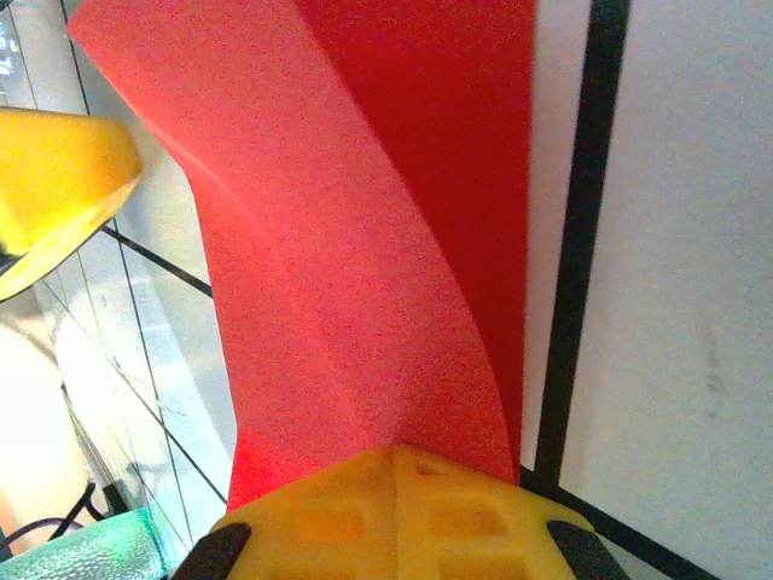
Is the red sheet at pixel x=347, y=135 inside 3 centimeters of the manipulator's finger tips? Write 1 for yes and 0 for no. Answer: 0
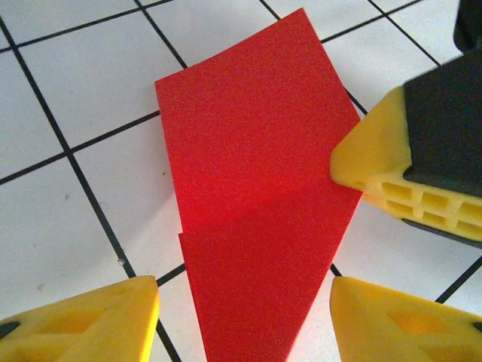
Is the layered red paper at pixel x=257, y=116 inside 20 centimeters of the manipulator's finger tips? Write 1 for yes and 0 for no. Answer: 1
